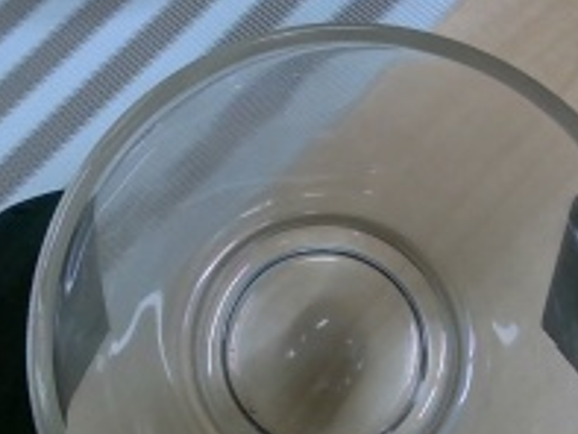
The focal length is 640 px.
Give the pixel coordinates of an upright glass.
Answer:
[353, 297]

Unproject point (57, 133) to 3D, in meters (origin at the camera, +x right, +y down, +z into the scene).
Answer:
(-0.075, -0.027, 0.202)

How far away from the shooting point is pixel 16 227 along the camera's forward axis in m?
0.082

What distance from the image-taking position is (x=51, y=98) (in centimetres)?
20.5

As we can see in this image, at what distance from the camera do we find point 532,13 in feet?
0.657

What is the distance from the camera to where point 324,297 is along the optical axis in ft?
0.510

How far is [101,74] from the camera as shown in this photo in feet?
0.675

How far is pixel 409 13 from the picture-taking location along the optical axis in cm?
20.3

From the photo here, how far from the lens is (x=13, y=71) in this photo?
0.208 metres

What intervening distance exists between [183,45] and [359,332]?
0.111 m

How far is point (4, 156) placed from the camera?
20.2cm

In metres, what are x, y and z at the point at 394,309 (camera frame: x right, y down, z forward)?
(0.025, 0.022, 0.152)
